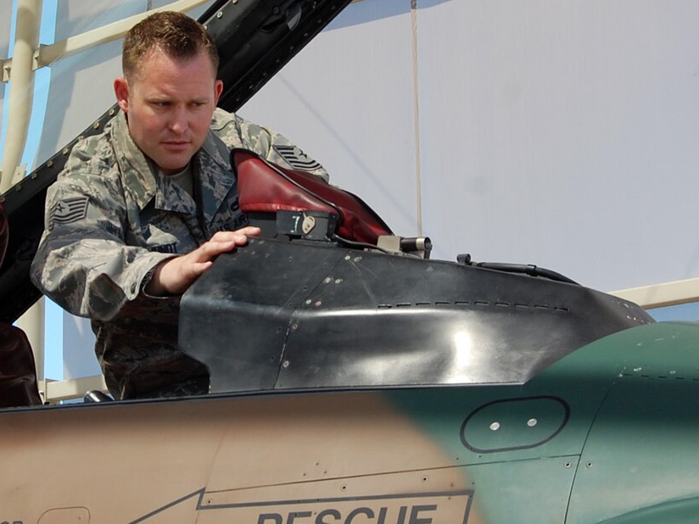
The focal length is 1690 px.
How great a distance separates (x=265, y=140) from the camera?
3.90 metres

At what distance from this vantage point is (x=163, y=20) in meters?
3.39

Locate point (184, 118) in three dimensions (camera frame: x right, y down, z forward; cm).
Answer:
(-33, -29, 339)

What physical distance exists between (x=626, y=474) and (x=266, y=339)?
701 millimetres

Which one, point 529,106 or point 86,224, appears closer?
point 86,224

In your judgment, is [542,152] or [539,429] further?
[542,152]

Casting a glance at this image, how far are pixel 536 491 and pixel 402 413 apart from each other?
0.79 ft

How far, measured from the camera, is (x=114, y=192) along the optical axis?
3.42 metres

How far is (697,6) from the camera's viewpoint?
36.0 ft

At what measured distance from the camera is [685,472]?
2266 mm

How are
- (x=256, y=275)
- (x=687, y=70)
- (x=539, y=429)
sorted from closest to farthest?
1. (x=539, y=429)
2. (x=256, y=275)
3. (x=687, y=70)

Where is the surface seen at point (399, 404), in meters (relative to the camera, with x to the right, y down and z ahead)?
(0.07, 0.21, 2.46)

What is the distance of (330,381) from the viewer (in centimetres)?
263

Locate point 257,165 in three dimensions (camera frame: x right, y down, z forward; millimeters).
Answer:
(-178, -186, 3254)

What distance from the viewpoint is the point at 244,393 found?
8.43ft

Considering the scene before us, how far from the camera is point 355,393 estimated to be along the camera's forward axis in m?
2.50

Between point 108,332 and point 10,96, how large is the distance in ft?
2.94

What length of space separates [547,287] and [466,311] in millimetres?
141

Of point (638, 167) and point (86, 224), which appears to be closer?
point (86, 224)

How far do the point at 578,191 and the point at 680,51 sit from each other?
112cm

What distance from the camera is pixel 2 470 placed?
2685 millimetres

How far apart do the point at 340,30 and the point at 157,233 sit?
30.2ft

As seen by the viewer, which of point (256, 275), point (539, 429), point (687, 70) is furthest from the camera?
point (687, 70)
